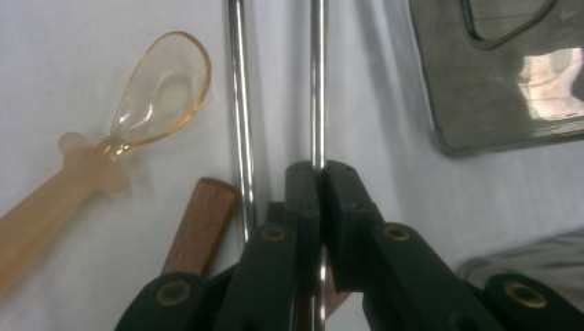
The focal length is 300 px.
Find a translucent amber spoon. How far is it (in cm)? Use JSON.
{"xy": [167, 87], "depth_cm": 11.4}
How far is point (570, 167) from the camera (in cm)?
14.0
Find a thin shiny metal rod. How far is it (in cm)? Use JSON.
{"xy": [241, 148], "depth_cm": 11.7}
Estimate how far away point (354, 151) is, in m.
0.124
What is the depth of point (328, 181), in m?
0.091
